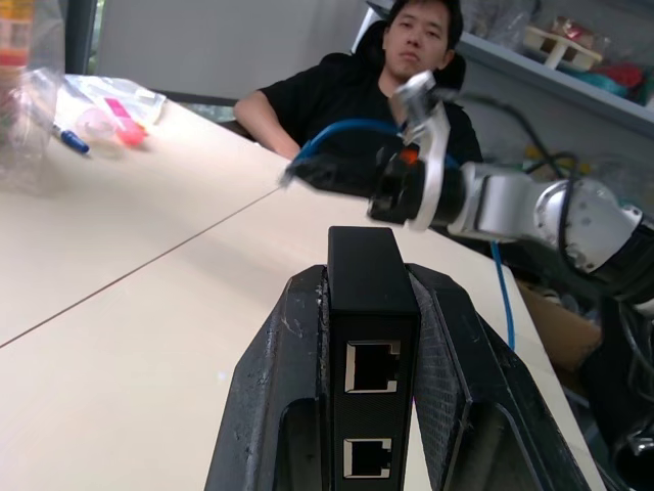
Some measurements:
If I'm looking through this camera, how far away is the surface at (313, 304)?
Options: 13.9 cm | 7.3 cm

7.3 cm

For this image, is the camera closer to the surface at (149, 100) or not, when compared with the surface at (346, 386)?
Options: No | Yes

No

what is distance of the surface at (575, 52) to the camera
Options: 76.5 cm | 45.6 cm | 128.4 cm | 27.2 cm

128.4 cm

